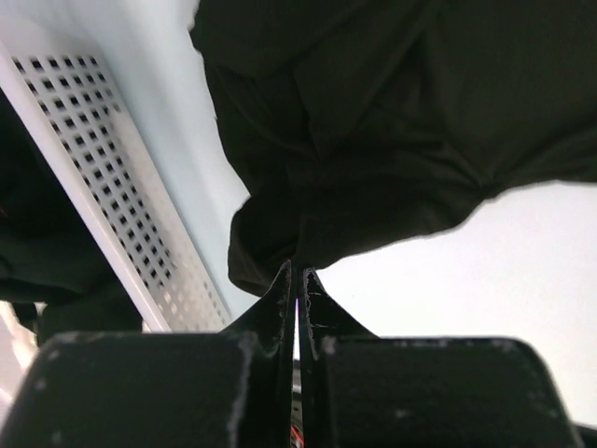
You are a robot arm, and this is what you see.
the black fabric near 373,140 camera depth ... 23 centimeters
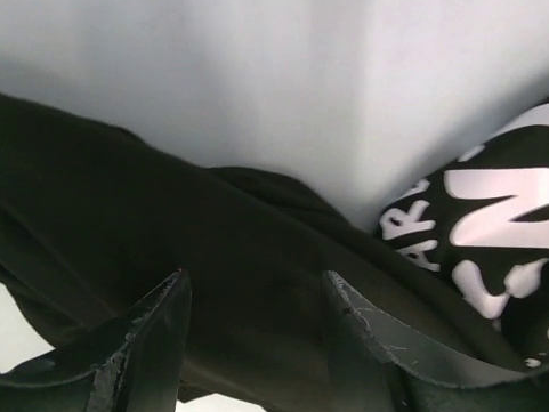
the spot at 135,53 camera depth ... 16 centimeters
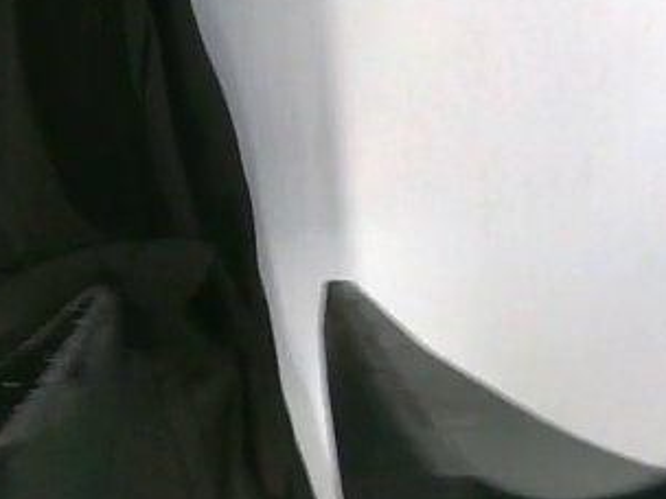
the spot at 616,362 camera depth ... 18 centimeters
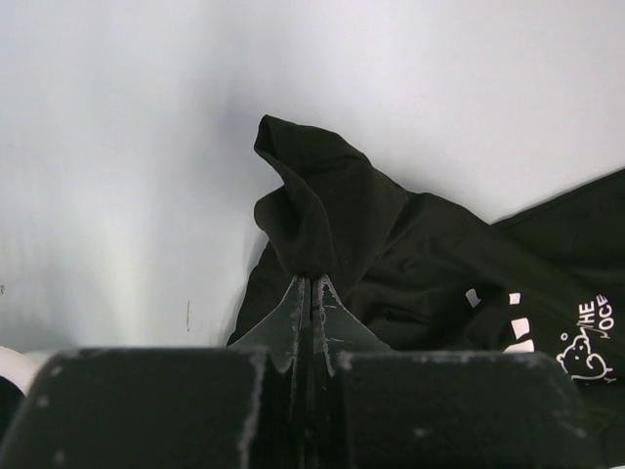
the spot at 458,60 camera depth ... 30 centimeters
